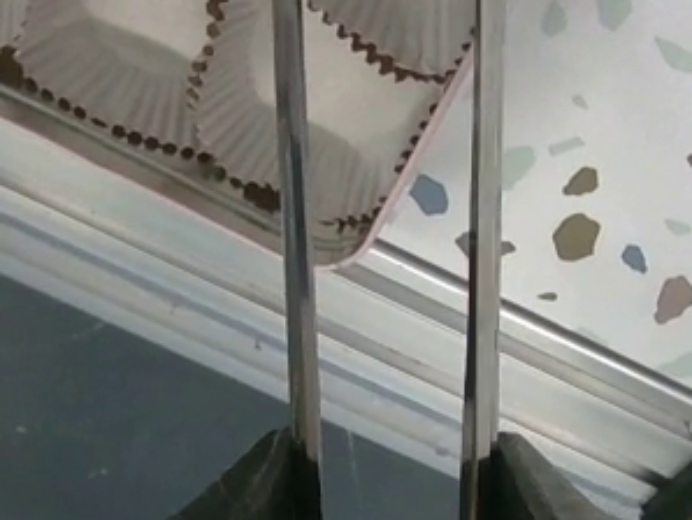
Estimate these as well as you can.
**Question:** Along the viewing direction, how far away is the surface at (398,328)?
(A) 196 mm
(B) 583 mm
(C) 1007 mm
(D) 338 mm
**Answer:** (D)

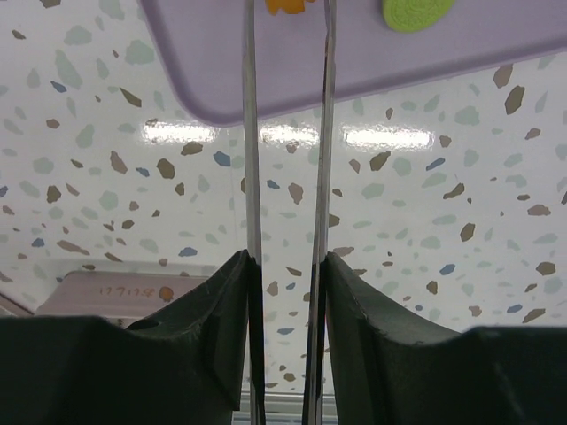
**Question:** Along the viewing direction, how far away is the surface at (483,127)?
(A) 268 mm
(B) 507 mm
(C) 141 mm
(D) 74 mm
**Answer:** (A)

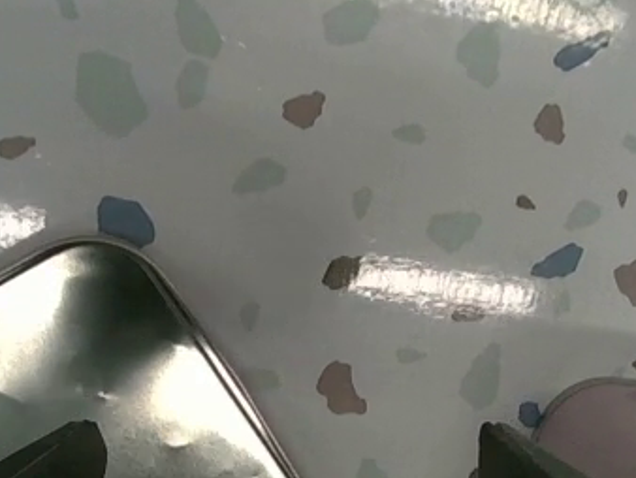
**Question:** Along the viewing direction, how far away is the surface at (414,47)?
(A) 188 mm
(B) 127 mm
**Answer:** (A)

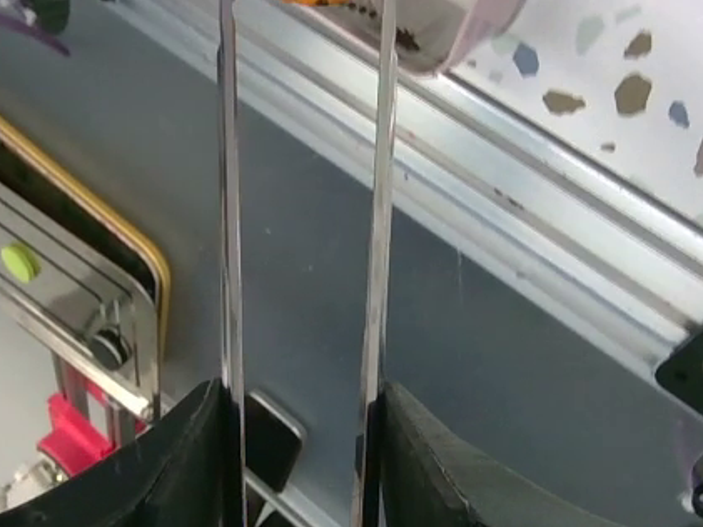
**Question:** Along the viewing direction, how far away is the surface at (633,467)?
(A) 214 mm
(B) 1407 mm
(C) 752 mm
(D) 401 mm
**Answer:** (D)

